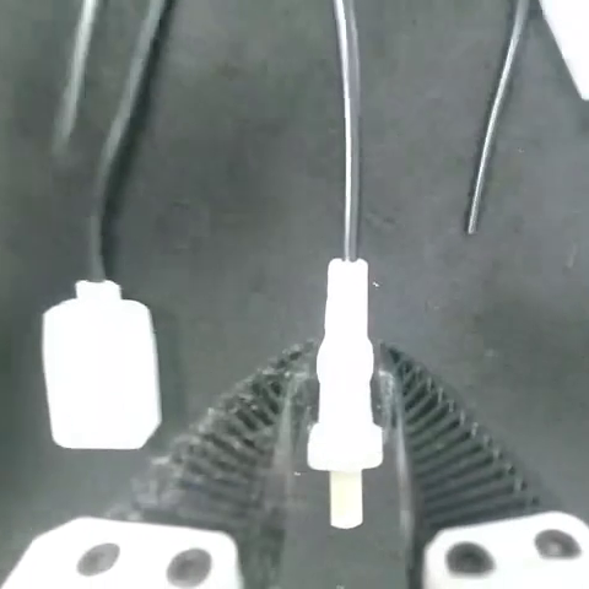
Tell me the actual length of the small white plug seen at (97, 334). Answer: Roughly 5.8cm.
Depth of the small white plug seen at (97, 334) from the viewer? Answer: Roughly 18.8cm.
